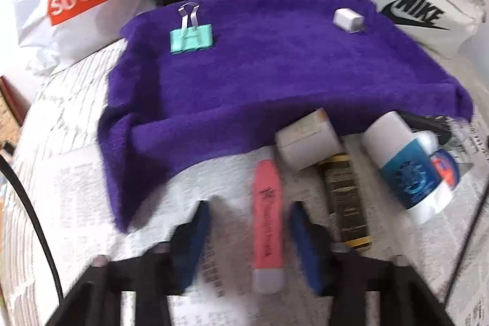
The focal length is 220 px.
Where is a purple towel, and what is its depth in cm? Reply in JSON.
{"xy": [288, 76], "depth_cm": 18.3}
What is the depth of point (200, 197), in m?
0.13
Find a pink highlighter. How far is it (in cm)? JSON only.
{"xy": [268, 223], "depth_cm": 11.5}
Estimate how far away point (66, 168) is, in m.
0.14
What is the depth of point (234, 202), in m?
0.13
